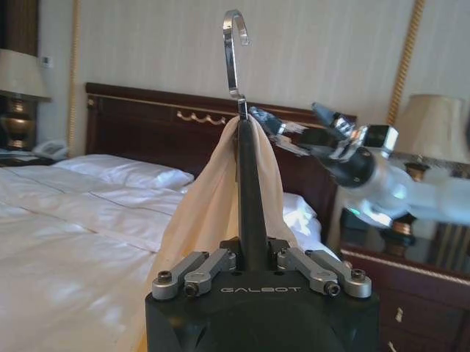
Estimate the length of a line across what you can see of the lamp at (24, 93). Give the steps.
Actual size ~ 71.6 cm
Endpoints: (24, 53), (24, 148)
Size in pixels = 148 - 53 = 95 px
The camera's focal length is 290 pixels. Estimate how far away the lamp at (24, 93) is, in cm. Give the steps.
Distance from the camera = focal length * actual size / size in pixels = 290 * 71.6 / 95 = 218.6 cm
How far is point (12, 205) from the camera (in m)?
1.148
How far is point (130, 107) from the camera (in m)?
2.129
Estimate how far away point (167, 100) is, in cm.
202.3
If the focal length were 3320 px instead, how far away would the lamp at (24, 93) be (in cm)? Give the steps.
Distance from the camera = focal length * actual size / size in pixels = 3320 * 71.6 / 95 = 2502.2 cm
